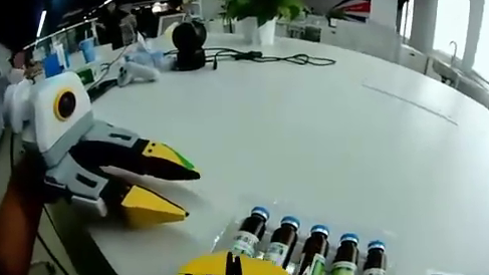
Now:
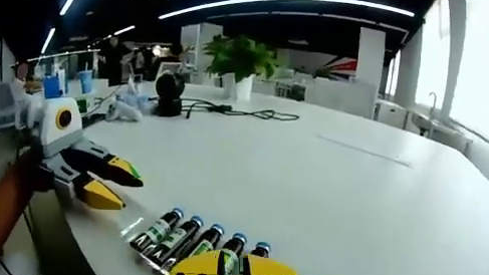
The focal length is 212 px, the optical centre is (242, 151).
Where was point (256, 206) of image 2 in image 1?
[341, 181]
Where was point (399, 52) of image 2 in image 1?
out of view
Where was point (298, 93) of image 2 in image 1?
[313, 35]
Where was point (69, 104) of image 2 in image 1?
[69, 83]
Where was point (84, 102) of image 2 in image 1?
[90, 72]
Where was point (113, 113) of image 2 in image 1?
[126, 77]
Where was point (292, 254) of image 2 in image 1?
[394, 242]
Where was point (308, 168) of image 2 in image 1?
[373, 124]
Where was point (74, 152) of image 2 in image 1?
[88, 144]
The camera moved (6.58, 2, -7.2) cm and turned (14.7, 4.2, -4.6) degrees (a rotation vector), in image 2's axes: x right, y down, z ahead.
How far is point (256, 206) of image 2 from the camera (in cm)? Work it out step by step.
In image 1: (341, 181)
Lens distortion: too large to triangulate
Depth ≈ 26.6 cm
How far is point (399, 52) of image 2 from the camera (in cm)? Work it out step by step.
In image 1: out of view, so can't triangulate
Depth ≈ 392.0 cm
